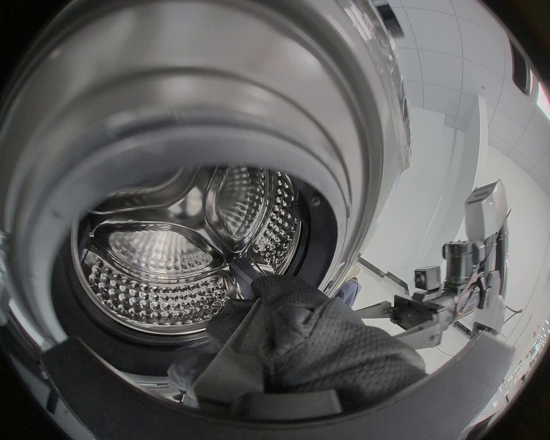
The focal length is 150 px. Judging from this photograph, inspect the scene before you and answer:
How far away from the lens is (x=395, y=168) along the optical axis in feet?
0.609

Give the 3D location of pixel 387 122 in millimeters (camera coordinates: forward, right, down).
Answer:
(109, 113, -97)

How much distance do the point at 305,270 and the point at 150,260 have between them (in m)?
0.371

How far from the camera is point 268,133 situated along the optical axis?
5.7 cm

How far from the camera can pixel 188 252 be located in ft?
1.218

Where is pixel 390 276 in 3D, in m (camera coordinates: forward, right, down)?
(1.850, 1.797, 0.880)

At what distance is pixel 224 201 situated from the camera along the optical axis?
371 mm

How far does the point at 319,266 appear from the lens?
20.9 centimetres

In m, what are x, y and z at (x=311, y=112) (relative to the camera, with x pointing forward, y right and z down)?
(0.073, 0.021, -0.062)

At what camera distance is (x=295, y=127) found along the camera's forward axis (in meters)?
0.068

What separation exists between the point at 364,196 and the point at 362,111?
0.103m

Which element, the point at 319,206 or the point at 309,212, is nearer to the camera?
the point at 319,206

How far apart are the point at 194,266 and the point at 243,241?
6.74 inches

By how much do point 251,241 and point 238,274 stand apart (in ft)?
0.408

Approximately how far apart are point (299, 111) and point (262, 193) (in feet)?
1.205

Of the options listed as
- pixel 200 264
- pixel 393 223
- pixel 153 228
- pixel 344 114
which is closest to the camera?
pixel 344 114

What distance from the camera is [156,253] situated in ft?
1.021

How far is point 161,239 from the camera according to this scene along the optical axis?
0.311 m

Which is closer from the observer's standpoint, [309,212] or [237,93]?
[237,93]

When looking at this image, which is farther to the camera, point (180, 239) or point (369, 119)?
point (180, 239)

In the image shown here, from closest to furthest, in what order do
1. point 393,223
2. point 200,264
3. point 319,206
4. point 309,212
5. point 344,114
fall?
point 344,114, point 319,206, point 309,212, point 200,264, point 393,223

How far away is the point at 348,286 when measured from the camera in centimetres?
52.8
